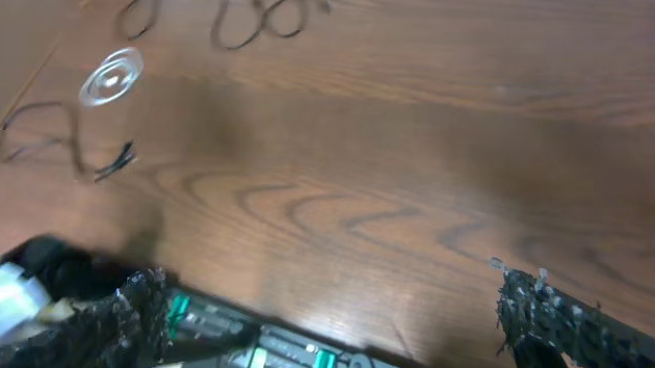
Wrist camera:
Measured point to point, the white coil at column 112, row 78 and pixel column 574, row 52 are 91 centimetres apart.
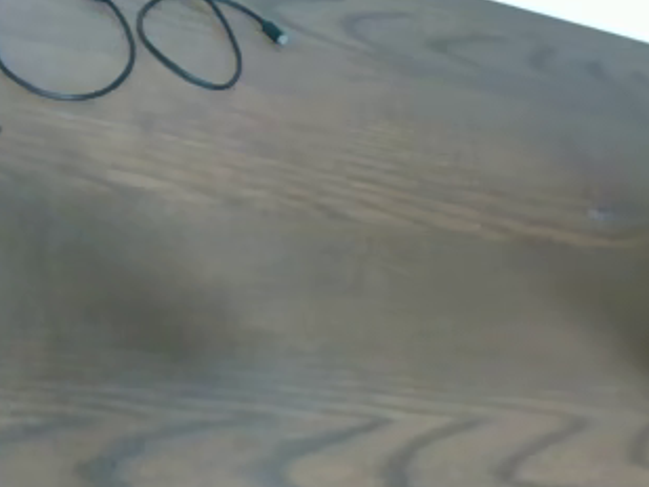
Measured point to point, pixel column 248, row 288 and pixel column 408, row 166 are 22 centimetres apart.
